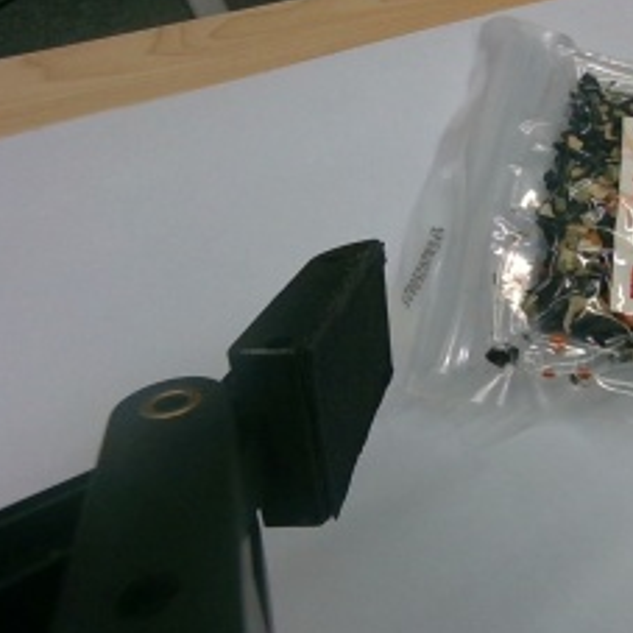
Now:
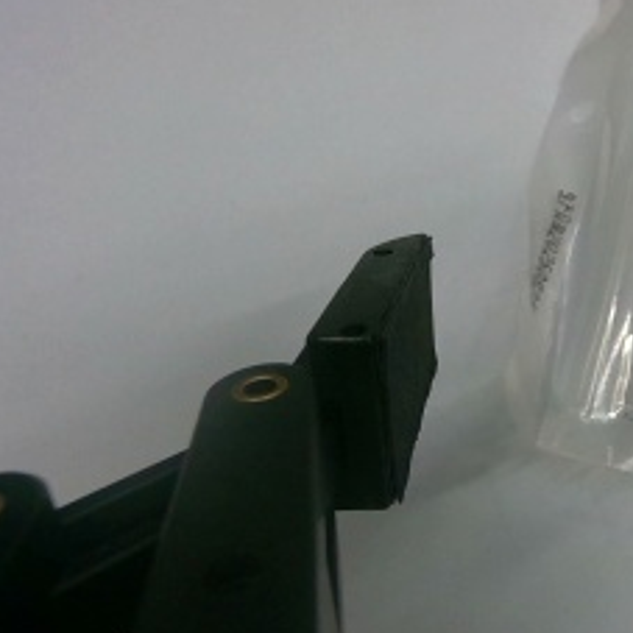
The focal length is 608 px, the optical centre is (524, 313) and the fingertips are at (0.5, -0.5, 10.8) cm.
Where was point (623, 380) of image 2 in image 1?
[465, 345]
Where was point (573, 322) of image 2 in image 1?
[436, 313]
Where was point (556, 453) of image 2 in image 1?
[419, 395]
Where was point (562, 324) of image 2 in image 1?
[429, 315]
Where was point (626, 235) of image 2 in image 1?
[471, 252]
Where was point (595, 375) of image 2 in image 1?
[447, 344]
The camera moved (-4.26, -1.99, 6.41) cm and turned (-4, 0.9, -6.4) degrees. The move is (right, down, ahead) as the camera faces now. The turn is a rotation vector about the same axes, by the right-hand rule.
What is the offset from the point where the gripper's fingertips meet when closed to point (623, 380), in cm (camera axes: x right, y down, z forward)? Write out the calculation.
Same point in image 1: (465, 345)
Lens distortion: small
With the camera's turn undone = (465, 345) rotated by (4, -0.9, 6.4) degrees = (455, 295)
Shift in x = 455 - 623 = -168 px
Pixels from centre = 455 - 524 = -69 px
Depth = (focal length * move right - pixels from centre * move ahead) / shift = (608 * (-4.26) - (-69) * 6.41) / (-168) = (-2590.08 - (-442.29)) / (-168) = -2147.79 / (-168) = 12.8 cm
Right of the camera = (x - centre x) * depth / focal length = (623 - 524) * 12.8 / 608 = 2.1 cm
Down from the camera = (y - centre y) * depth / focal length = (380 - 313) * 12.8 / 608 = 1.4 cm
From the fingertips = (right, down, depth) - fingertips = (2.1, 1.4, 12.8) - (0.5, -0.5, 10.8) = (1.6, 1.9, 2.0) cm
Would the fingertips close on that exact spot? no
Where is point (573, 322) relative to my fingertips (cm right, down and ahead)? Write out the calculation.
Same point in image 1: (436, 313)
Lens distortion: small
With the camera's turn undone = (436, 313) rotated by (4, -0.9, 6.4) degrees = (429, 260)
Shift in x = 429 - 573 = -144 px
Pixels from centre = 429 - 524 = -95 px
Depth = (focal length * move right - pixels from centre * move ahead) / shift = (608 * (-4.26) - (-95) * 6.41) / (-144) = (-2590.08 - (-608.95)) / (-144) = -1981.13 / (-144) = 13.8 cm
Right of the camera = (x - centre x) * depth / focal length = (573 - 524) * 13.8 / 608 = 1.1 cm
Down from the camera = (y - centre y) * depth / focal length = (322 - 313) * 13.8 / 608 = 0.2 cm
From the fingertips = (right, down, depth) - fingertips = (1.1, 0.2, 13.8) - (0.5, -0.5, 10.8) = (0.6, 0.7, 3.0) cm
Would the fingertips close on that exact spot? no
